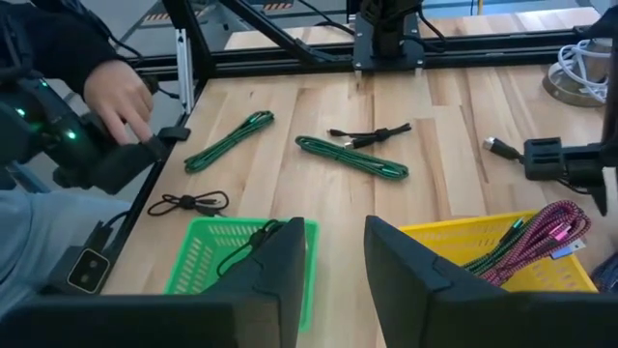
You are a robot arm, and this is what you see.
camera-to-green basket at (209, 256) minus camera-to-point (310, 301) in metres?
0.089 metres
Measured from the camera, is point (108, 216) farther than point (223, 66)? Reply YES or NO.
NO
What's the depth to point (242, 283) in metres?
0.060 metres
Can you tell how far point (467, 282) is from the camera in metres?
0.063 metres
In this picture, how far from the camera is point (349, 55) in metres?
0.589 metres
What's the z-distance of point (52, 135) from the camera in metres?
0.298 metres
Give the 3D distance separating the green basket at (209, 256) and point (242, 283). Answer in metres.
0.345 metres
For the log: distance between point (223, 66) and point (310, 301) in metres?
0.519 metres
